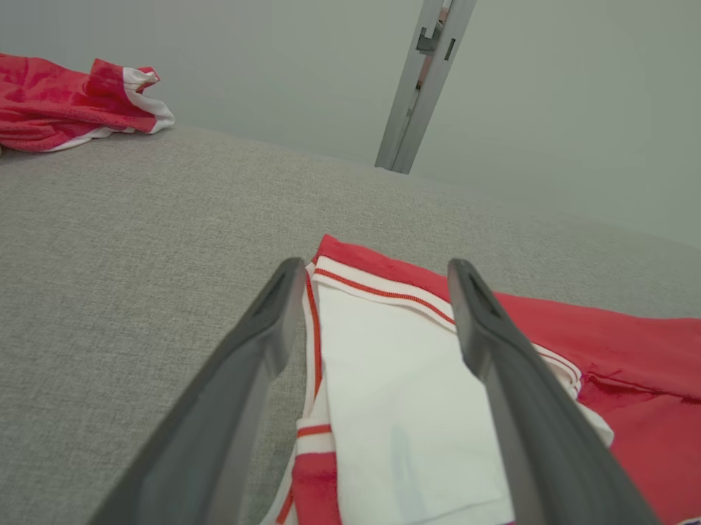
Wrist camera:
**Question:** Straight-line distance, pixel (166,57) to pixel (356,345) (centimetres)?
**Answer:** ~62.4 centimetres

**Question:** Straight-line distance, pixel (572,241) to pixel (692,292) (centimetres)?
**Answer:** ~14.8 centimetres

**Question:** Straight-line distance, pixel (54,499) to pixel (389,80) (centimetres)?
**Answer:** ~66.7 centimetres

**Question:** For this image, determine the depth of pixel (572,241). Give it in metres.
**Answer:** ~0.384 metres

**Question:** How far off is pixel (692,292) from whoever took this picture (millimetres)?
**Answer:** ~372 millimetres

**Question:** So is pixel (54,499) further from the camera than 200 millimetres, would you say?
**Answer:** No

